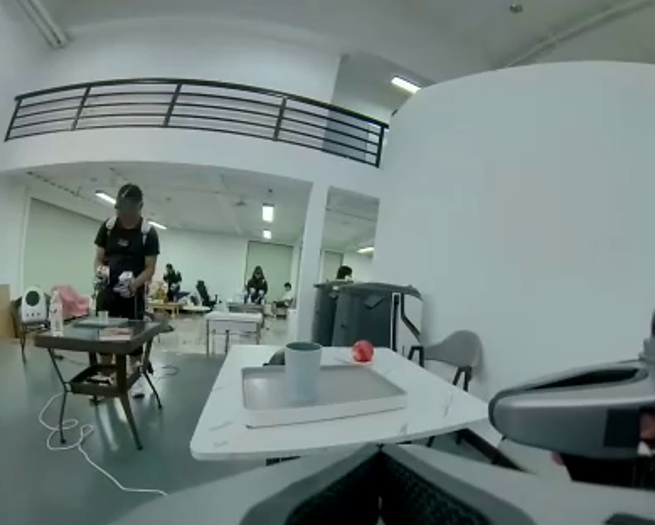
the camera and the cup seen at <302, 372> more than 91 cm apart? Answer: nope
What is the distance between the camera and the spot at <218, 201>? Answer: approximately 490 cm
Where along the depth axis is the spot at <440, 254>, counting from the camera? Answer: approximately 214 cm
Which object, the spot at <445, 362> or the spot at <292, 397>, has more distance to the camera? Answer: the spot at <445, 362>
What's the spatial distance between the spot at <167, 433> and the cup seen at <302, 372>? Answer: approximately 156 cm
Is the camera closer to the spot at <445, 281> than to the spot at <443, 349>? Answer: nope
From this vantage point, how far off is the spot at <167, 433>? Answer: approximately 132 cm
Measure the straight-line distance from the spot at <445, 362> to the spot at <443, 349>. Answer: approximately 11 cm
